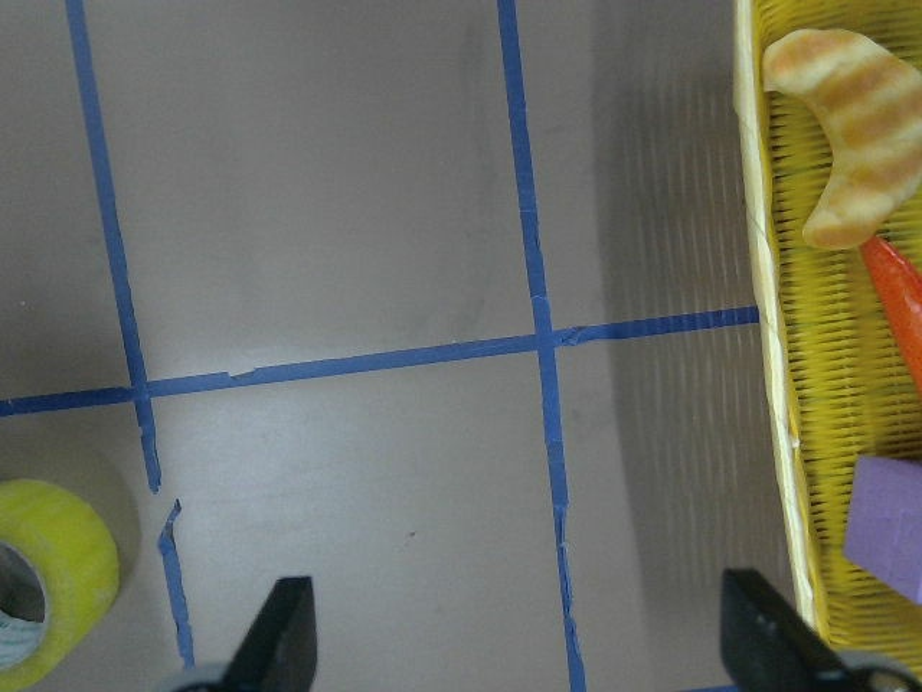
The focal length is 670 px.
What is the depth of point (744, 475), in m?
0.40
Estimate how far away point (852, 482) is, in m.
0.39
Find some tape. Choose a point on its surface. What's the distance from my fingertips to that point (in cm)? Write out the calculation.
Where the fingertips would meet: pixel (514, 589), depth ≈ 16.0 cm
Tape: pixel (51, 575), depth ≈ 36.1 cm
Ahead = object depth - fingertip depth = 36.1 - 16.0 = 20.1 cm
Right of the fingertips ≈ -23.5 cm
Down from the fingertips ≈ 6.6 cm
Total distance = √(ahead² + right² + down²) = √(20.1² + (-23.5)² + 6.6²) = 31.6 cm
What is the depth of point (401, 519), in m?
0.41
